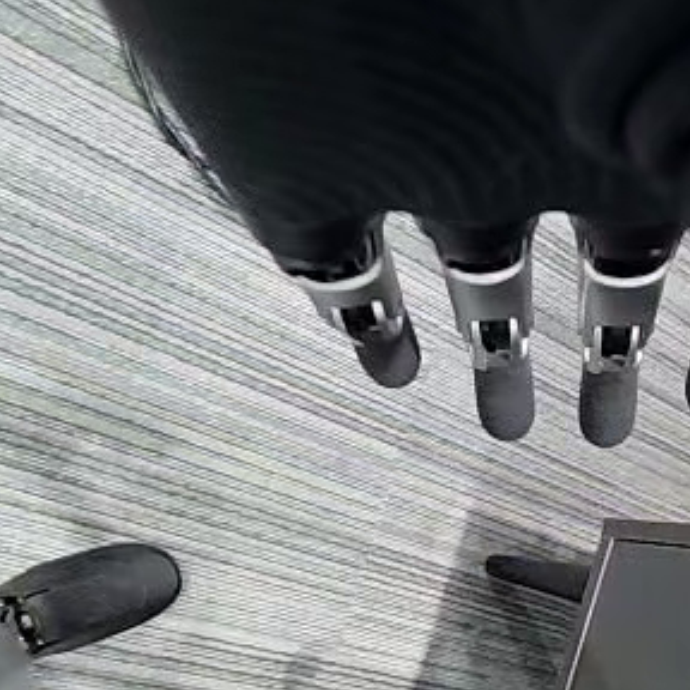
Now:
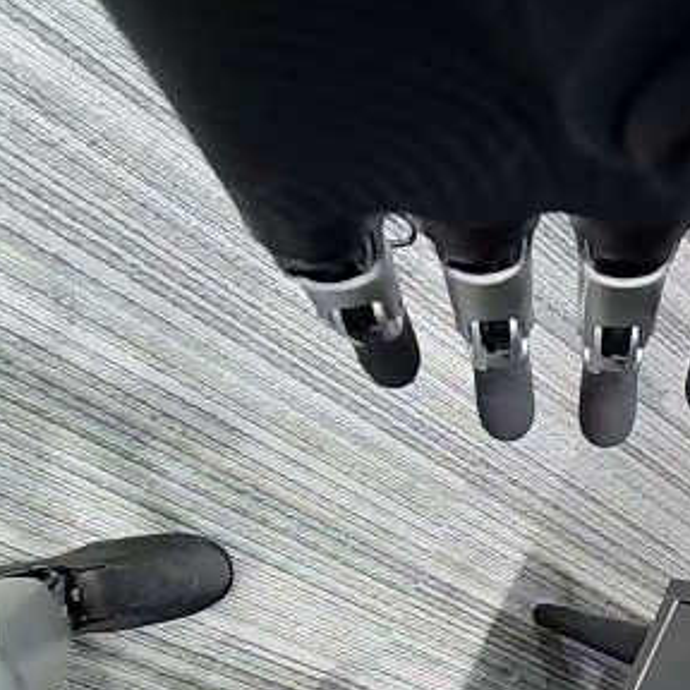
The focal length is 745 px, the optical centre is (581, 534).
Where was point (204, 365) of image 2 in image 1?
[111, 371]
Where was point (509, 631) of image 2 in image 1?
[464, 587]
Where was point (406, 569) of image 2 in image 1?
[353, 543]
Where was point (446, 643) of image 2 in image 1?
[405, 608]
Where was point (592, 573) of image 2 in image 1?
[535, 518]
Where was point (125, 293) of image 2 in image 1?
[15, 310]
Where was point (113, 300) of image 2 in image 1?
[4, 319]
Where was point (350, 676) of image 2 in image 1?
[317, 655]
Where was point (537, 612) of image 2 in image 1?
[489, 564]
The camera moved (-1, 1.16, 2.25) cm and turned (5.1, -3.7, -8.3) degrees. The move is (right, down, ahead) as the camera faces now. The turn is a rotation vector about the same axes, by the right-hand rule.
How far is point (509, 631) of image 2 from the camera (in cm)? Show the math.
Same point in image 1: (464, 587)
Lens distortion: small
With the camera's turn undone = (464, 587) rotated by (-5.1, 3.7, 8.3) degrees = (501, 639)
Shift in x = 501 - 509 = -8 px, too small to triangulate
Depth ~ 70.6 cm
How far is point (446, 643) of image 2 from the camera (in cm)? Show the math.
Same point in image 1: (405, 608)
Lens distortion: small
With the camera's turn undone = (405, 608) rotated by (-5.1, 3.7, 8.3) degrees = (440, 651)
Shift in y = 651 - 643 = 8 px, too small to triangulate
Depth ~ 67.3 cm
